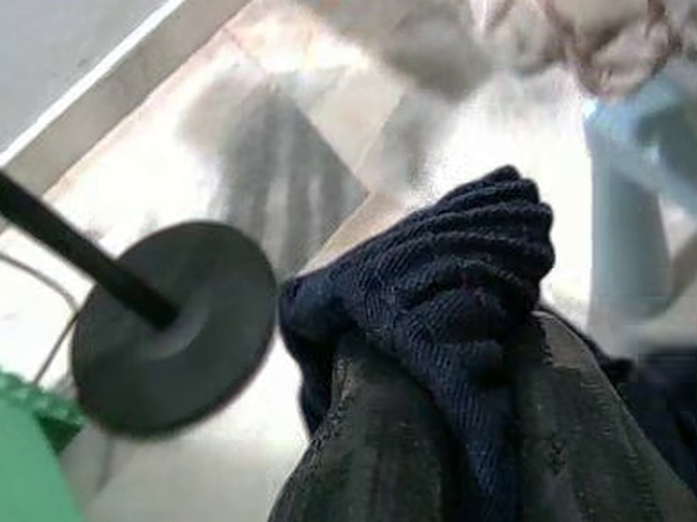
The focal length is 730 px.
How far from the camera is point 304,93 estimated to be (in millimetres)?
1095

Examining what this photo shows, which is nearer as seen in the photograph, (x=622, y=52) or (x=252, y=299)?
(x=622, y=52)

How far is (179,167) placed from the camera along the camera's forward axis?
43.74 inches

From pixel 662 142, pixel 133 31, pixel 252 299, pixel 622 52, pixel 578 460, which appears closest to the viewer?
pixel 578 460

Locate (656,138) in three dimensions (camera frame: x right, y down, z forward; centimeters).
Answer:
(22.3, -8.9, 50.8)

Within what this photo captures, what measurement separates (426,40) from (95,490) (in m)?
0.753

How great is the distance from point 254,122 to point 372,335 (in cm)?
105.7

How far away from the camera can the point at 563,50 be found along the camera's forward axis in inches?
12.19

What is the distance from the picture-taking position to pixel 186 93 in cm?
119.4

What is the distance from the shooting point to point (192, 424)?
888 millimetres

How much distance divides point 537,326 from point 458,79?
3.166 ft

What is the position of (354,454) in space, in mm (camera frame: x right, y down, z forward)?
(1, 17, 62)

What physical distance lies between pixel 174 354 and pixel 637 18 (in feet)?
2.455

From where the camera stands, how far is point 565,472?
2.33 inches

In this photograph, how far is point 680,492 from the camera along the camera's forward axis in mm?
59

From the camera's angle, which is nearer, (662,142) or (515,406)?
(515,406)

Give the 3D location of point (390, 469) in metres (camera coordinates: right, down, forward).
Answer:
(0.004, 0.018, 0.060)

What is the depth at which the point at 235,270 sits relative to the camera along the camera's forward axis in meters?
0.946

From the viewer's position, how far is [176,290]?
964mm

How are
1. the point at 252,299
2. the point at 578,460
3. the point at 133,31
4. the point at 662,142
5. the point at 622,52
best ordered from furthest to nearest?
the point at 133,31 → the point at 252,299 → the point at 662,142 → the point at 622,52 → the point at 578,460

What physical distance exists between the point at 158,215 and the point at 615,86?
0.861m

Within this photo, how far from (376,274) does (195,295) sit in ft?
2.920

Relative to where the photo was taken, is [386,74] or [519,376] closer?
[519,376]
